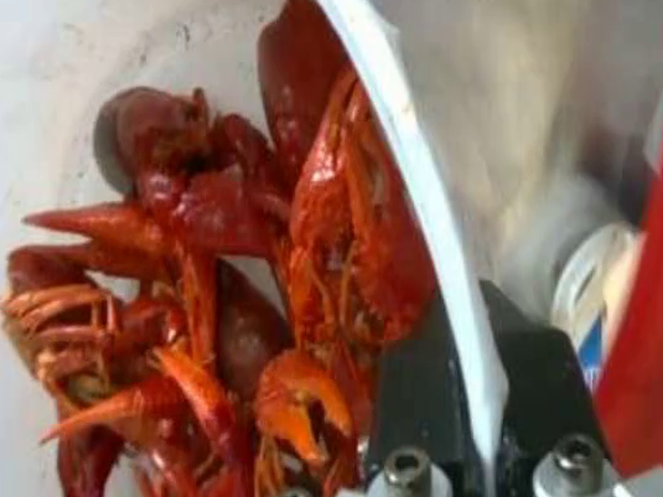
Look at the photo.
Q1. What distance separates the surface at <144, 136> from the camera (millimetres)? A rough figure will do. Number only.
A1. 182

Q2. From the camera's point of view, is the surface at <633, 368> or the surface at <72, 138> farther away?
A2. surface at <72, 138>

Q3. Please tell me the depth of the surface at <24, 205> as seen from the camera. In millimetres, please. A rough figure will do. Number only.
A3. 207

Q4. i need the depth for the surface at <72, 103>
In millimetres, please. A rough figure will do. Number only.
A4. 198

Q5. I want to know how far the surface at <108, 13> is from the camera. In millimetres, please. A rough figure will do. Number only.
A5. 186

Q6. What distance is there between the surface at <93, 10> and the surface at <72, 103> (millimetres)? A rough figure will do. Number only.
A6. 24

